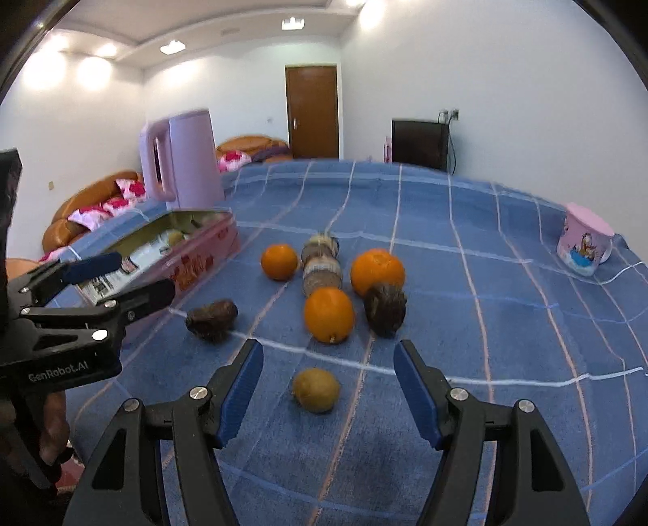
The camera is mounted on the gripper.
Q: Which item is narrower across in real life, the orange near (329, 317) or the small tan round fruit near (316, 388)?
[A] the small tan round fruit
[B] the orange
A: A
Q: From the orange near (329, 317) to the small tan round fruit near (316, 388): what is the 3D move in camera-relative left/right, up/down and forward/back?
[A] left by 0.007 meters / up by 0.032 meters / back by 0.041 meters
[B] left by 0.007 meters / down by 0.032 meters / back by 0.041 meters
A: B
